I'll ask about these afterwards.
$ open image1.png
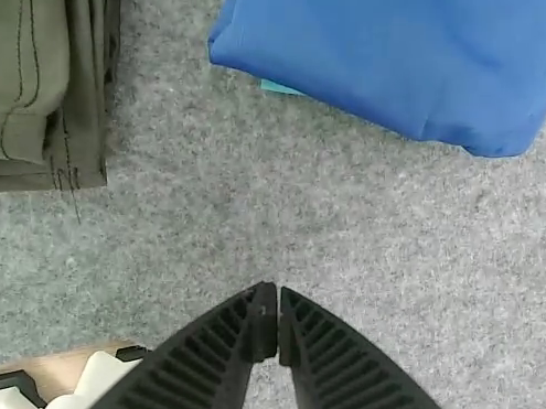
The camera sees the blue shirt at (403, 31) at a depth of 20.1 cm.
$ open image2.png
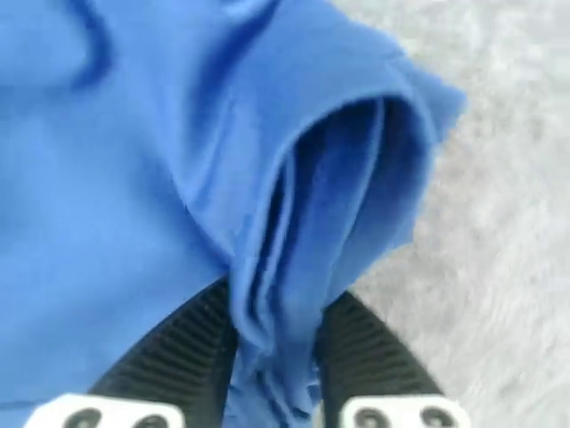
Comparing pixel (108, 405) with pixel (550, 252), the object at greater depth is pixel (550, 252).
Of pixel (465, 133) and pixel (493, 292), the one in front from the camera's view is pixel (465, 133).
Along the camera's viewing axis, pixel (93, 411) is 7.3 cm out.
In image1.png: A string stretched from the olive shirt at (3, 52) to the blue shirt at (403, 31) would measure 16.6 cm.
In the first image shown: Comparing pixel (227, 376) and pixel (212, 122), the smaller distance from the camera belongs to pixel (227, 376).
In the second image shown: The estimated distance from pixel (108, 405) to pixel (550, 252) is 21.5 cm.
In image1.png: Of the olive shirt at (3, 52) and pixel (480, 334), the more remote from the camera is pixel (480, 334).
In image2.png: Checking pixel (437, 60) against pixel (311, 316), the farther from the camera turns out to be pixel (437, 60).
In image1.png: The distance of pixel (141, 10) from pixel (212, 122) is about 5.6 cm.
